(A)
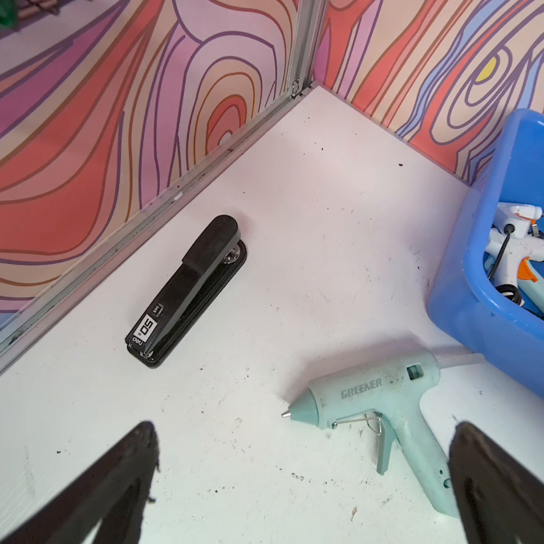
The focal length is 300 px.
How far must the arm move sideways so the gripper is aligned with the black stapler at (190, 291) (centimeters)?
Left by 10.4 cm
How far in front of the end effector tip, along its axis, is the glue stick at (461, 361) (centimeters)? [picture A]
21.8 cm
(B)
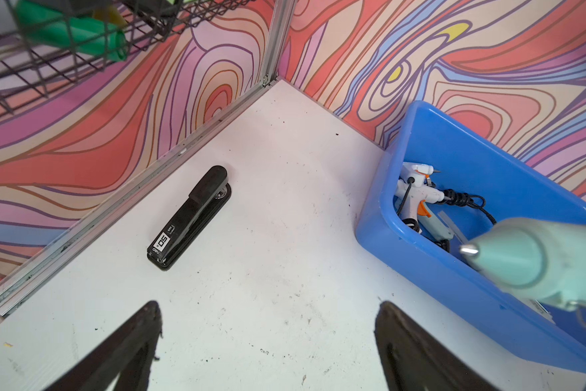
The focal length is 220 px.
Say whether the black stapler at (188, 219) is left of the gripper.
Yes
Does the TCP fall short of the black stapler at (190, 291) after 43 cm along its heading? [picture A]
No
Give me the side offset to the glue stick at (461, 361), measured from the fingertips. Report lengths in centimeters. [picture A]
Right by 19.2 cm
